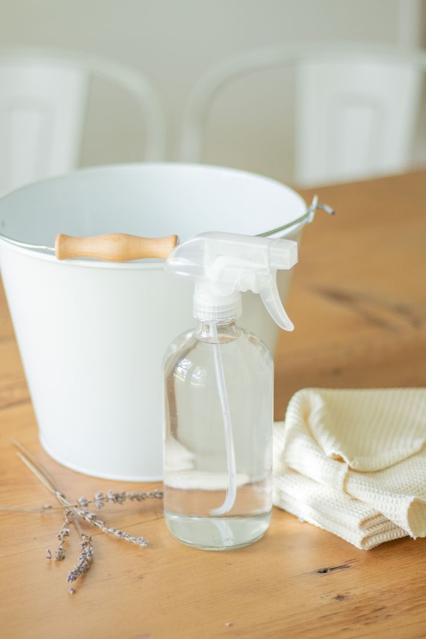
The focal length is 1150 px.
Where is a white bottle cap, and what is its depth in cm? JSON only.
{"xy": [216, 306], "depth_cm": 76.4}
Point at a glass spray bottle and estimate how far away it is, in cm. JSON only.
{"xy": [220, 393], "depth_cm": 79.7}
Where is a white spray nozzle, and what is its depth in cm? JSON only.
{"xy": [223, 300], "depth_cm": 76.3}
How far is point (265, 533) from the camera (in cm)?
84.7
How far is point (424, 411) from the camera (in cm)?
93.9
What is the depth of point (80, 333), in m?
0.841
